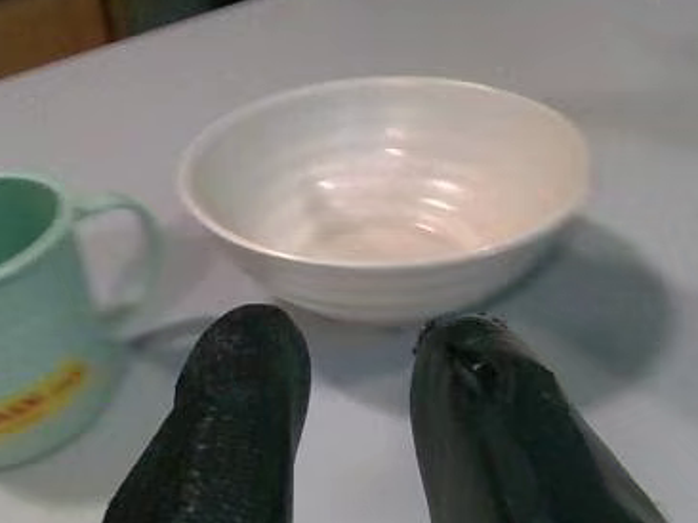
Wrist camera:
depth from camera for the surface at <689, 428>
Roughly 11 inches
How far off is the surface at <52, 512> from the surface at <25, 283>?
Roughly 3 inches
Let me check the distance from the surface at <344, 159> to the surface at <546, 126>.
Roughly 4 inches
Compute the depth of the surface at <344, 159> in camera coordinates.
Roughly 15 inches
Would you say the surface at <52, 512> is behind the surface at <269, 334>, depth-wise, from the camera's view? (yes/no)
Yes
